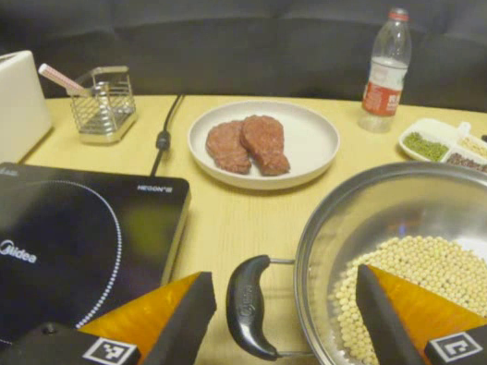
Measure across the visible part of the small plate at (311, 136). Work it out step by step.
True span ≈ 20.9 cm
Edges: (188, 145), (338, 145)
Apparent span = 338 − 188 = 150 px
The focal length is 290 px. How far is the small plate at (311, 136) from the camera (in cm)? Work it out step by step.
Depth = focal length × true span / apparent span = 290 × 20.9 / 150 = 40.4 cm
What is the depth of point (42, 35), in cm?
44.0
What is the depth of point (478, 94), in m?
0.577
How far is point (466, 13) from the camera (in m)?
0.470
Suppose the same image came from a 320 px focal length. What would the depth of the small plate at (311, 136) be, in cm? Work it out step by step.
Depth = focal length × true span / apparent span = 320 × 20.9 / 150 = 44.6 cm
